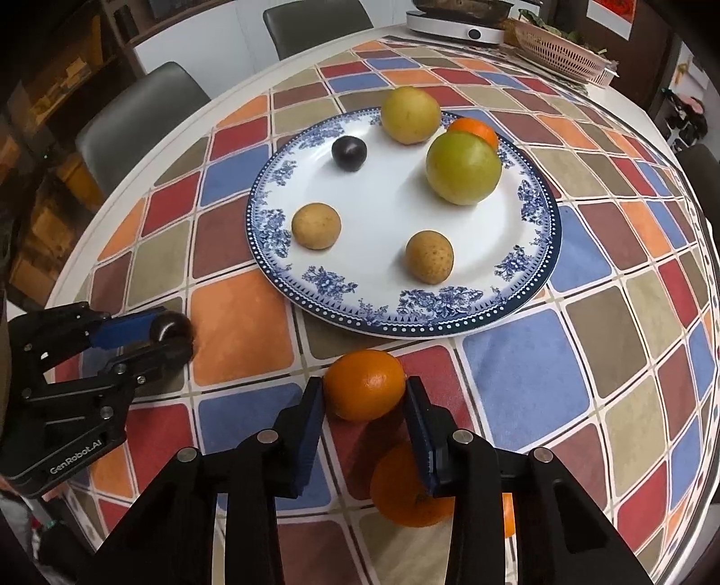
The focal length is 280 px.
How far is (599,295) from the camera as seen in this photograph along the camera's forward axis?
0.138 meters

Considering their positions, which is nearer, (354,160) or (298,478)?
(298,478)

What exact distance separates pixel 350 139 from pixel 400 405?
0.176m

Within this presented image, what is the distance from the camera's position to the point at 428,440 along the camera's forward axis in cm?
7.6

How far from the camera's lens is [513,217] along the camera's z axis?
0.157m

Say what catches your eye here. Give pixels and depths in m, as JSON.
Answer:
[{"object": "blue-patterned plate", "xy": [351, 288], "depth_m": 0.142}, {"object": "orange", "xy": [364, 383], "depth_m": 0.105}]

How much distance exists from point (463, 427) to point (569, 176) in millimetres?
237

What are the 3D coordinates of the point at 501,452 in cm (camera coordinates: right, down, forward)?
(4.3, 4.4, 7.0)

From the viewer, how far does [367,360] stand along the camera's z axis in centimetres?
11.0

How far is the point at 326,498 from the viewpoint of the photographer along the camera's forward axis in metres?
0.112

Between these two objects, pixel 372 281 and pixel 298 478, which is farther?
pixel 372 281

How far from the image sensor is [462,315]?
0.422 feet

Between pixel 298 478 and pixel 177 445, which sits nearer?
pixel 298 478

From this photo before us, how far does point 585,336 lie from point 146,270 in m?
0.323

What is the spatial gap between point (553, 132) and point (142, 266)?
439 millimetres

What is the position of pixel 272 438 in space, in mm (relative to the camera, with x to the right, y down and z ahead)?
(-27, 38, 72)

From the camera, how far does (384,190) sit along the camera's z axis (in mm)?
177

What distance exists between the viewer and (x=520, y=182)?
0.543 feet
